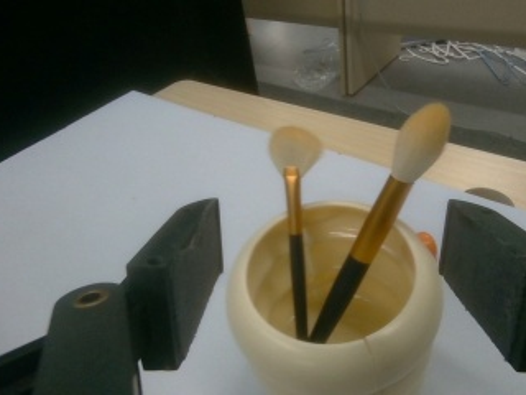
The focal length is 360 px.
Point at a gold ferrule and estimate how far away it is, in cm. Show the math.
Location: (382, 216)
Edge pixels: (359, 261), (399, 181)
Size in the image = √((399 − 359)² + (261 − 181)²) = 89 px
True size ≈ 4.4 cm
Depth = focal length × true size / size in the image = 360 × 4.4 / 89 = 17.8 cm
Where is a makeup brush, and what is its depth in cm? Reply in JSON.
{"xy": [423, 135], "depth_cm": 15.3}
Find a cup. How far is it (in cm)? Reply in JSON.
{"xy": [370, 361], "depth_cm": 14.0}
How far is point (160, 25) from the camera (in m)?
1.256
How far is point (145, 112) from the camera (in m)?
0.518
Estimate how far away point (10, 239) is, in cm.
35.5
